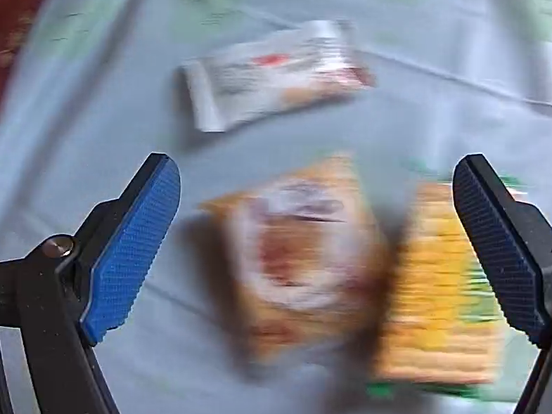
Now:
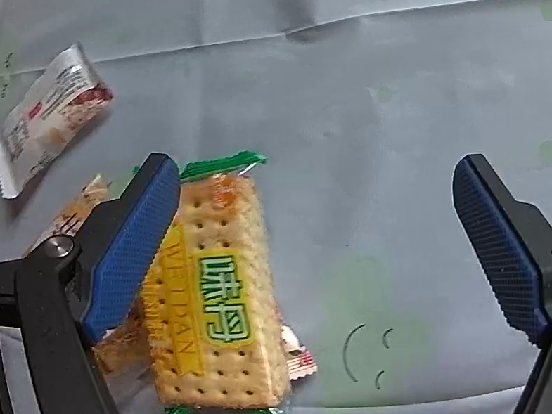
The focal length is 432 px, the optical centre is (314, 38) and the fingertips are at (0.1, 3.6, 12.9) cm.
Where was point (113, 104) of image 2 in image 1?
[370, 92]
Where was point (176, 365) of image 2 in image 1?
[423, 341]
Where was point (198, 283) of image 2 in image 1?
[464, 269]
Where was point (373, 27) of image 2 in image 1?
out of view
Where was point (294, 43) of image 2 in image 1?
[532, 111]
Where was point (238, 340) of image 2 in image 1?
[485, 322]
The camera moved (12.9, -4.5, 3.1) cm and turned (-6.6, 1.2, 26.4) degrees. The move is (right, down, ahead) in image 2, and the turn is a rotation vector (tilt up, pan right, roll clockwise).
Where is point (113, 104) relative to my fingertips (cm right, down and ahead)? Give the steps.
Same point in image 1: (370, 92)
Lens distortion: noticeable, but triangulation still works here
Without the rotation = (370, 92) rotated by (6.6, -1.2, -26.4) degrees = (368, 15)
Disparity in x = 368 - 113 = 255 px
Pixels from centre = 368 - 314 = 54 px
Depth = (focal length * move right - pixels from centre * move ahead) / disparity = (432 * 12.9 - 54 * 3.1) / 255 = (5572.8 - 167.4) / 255 = 5405.4 / 255 = 21.2 cm
Right of the camera ~ -10.8 cm
Down from the camera ~ 3.5 cm
Offset = (right, down, depth) - fingertips = (-10.8, 3.5, 21.2) - (0.1, 3.6, 12.9) = (-10.9, -0.1, 8.3) cm
Would the fingertips close on that exact spot? no
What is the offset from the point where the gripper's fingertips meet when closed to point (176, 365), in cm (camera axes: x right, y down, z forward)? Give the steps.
Same point in image 1: (423, 341)
Lens distortion: too large to triangulate
Depth by eye ~ 11.6 cm
Right of the camera ~ -5.0 cm
Down from the camera ~ 11.7 cm
Offset = (right, down, depth) - fingertips = (-5.0, 11.7, 11.6) - (0.1, 3.6, 12.9) = (-5.1, 8.1, -1.3) cm
Would the fingertips close on that exact spot? no
